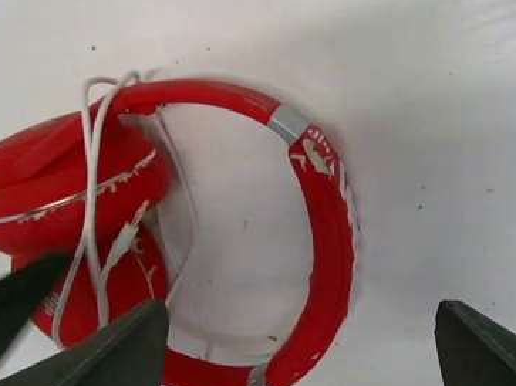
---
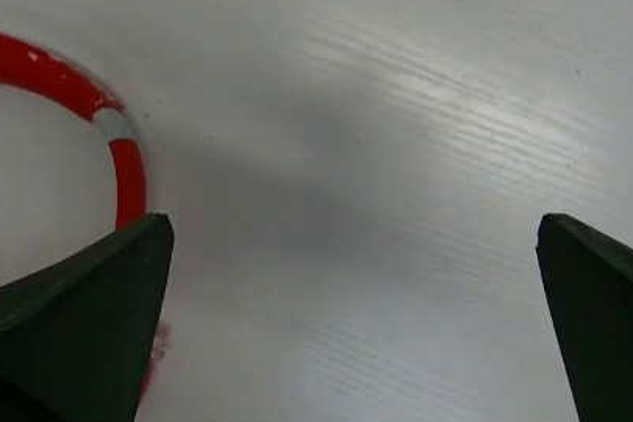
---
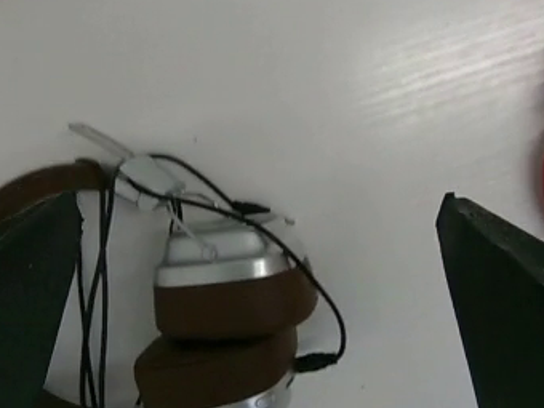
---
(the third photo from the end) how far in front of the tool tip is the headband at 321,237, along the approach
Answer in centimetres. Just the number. 7.7
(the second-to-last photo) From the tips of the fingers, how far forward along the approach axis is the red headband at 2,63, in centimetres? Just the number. 12.2
